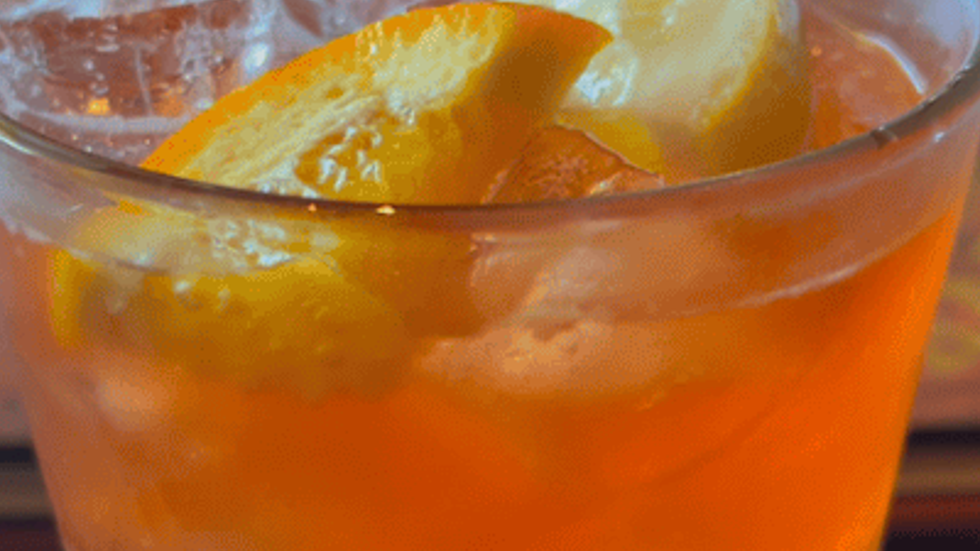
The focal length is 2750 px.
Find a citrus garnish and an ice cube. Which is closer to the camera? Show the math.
Citrus garnish: pixel (341, 153), depth ≈ 20.8 cm
Ice cube: pixel (135, 47), depth ≈ 25.4 cm
Compare the depths: 20.8 < 25.4
Answer: citrus garnish
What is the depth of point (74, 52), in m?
0.25
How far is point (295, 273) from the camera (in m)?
0.20
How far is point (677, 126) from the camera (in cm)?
21.9
